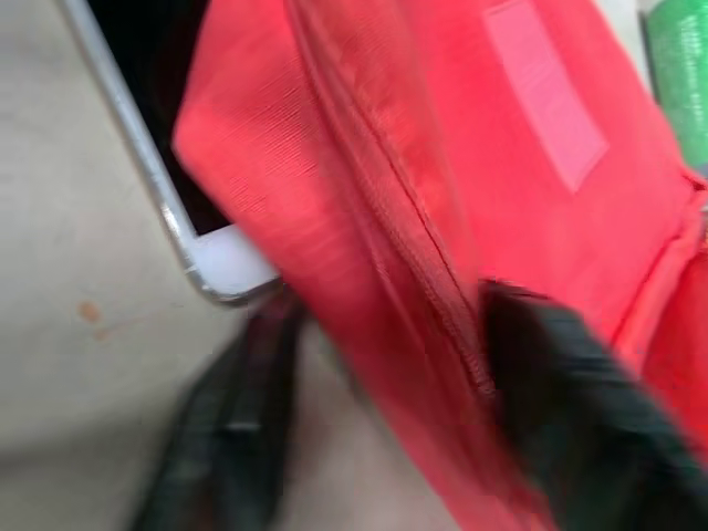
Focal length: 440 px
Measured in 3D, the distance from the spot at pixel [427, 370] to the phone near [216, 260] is 46 mm.
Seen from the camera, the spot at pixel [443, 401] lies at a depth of 85 mm.
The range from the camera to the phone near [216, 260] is 85 mm.
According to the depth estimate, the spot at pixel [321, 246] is 82 mm from the camera.
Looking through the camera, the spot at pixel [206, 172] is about 81 mm away.
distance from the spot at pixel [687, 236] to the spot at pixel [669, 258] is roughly 27 mm
